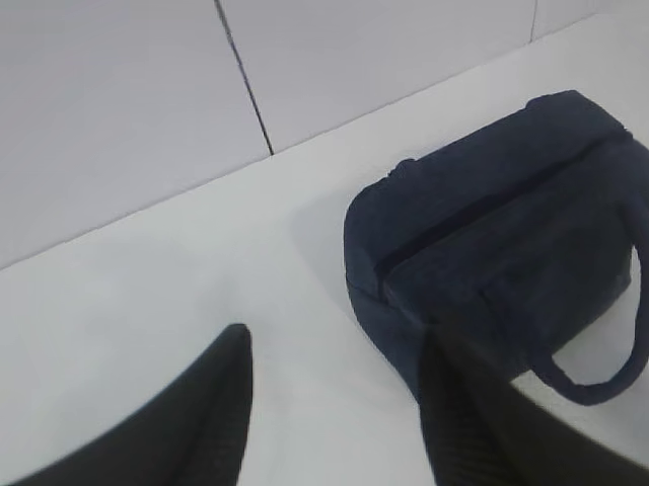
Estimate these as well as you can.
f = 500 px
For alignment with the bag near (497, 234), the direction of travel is right.
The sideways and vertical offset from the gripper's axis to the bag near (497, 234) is 11 cm right and 5 cm down.
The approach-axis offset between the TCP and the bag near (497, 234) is 19 cm.
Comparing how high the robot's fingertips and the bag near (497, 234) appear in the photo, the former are lower.
